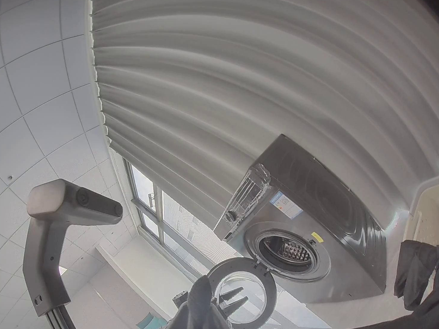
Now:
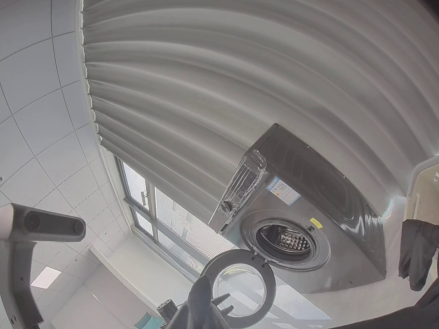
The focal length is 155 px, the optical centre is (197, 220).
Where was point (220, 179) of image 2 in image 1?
[226, 186]
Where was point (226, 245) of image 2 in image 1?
[230, 252]
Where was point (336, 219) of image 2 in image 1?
[337, 234]
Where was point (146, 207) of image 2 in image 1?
[153, 209]
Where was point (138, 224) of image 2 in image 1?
[145, 225]
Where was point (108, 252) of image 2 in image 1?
[113, 251]
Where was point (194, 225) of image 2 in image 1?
[199, 228]
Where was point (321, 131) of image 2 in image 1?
[327, 143]
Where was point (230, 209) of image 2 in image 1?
[234, 219]
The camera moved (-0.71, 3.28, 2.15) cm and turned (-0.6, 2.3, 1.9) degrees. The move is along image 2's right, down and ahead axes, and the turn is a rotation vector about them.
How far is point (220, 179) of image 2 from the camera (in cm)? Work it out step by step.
Match in image 1: (226, 186)
Lens distortion: small
With the camera's turn undone = (226, 186) rotated by (0.6, -2.3, -1.9) degrees = (219, 184)
Disparity in y = 184 − 179 = 5 px, too small to triangulate
Estimated depth ≈ 121.0 cm
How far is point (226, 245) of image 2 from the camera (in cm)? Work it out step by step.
Match in image 1: (230, 252)
Lens distortion: small
With the camera's turn undone = (230, 252) rotated by (0.6, -2.3, -1.9) degrees = (224, 249)
Disparity in y = 249 − 245 = 4 px, too small to triangulate
Estimated depth ≈ 250.4 cm
